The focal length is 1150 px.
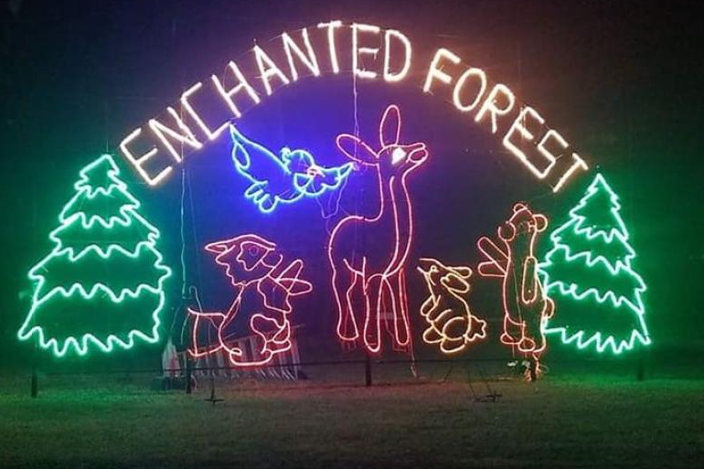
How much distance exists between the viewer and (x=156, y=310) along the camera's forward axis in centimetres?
1568

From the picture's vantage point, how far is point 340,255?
24.9 meters

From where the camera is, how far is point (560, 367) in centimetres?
1791

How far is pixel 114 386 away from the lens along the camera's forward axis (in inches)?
635

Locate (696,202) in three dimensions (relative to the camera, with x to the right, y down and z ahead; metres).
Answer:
(9.15, -0.85, 30.57)

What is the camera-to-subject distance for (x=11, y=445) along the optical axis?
1042cm

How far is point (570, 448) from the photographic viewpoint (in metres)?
10.0

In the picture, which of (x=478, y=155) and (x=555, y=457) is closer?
(x=555, y=457)

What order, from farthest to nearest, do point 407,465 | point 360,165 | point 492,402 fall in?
point 360,165, point 492,402, point 407,465

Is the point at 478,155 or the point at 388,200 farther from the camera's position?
the point at 478,155

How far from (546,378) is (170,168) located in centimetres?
607

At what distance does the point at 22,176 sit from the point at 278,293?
11589 mm

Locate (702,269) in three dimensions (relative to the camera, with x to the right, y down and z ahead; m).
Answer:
(10.56, 1.05, 34.60)

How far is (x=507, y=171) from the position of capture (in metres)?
29.5

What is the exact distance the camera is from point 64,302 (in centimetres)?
1559

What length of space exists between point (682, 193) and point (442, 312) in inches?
602

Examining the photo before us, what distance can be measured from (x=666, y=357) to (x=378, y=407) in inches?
366

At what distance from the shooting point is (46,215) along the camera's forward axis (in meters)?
26.1

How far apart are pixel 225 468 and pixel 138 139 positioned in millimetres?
7671

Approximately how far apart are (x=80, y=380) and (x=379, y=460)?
8.52 meters

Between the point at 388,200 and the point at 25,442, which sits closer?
the point at 25,442

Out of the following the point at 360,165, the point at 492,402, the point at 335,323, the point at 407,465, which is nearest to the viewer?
the point at 407,465

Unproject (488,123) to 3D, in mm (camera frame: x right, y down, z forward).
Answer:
(2035, -1647, 17099)
